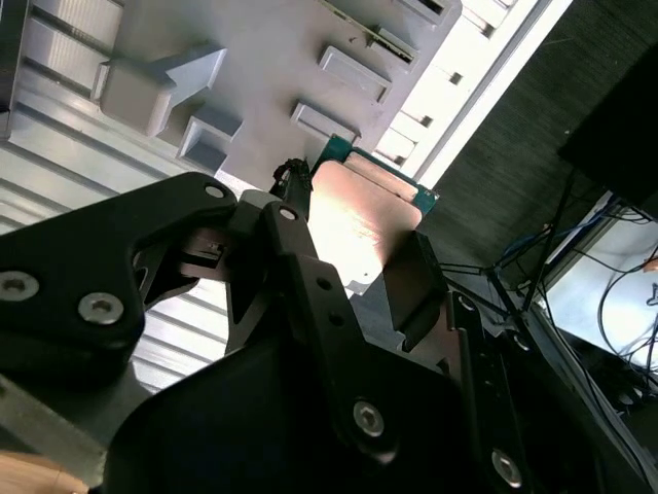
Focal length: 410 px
1. Which is the more faraway one, the spot at pixel (381,173) or the spot at pixel (496,206)?
(a) the spot at pixel (381,173)
(b) the spot at pixel (496,206)
(b)
2. Length of the straight line joining the spot at pixel (213,406) and the spot at pixel (447,97)?
(a) 62 centimeters
(b) 118 centimeters
(c) 224 centimeters
(d) 33 centimeters
(d)
3. depth from camera for the spot at pixel (608,417)
(a) 94 centimeters
(b) 47 centimeters
(c) 67 centimeters
(a)
4. I'd like the distance from the camera to the spot at pixel (447,97).
(a) 62 centimeters
(b) 116 centimeters
(c) 33 centimeters
(d) 216 centimeters
(c)
5. Work out how far the spot at pixel (213,406) is from the camera's viewpoint.
(a) 11 centimeters
(b) 6 centimeters
(b)
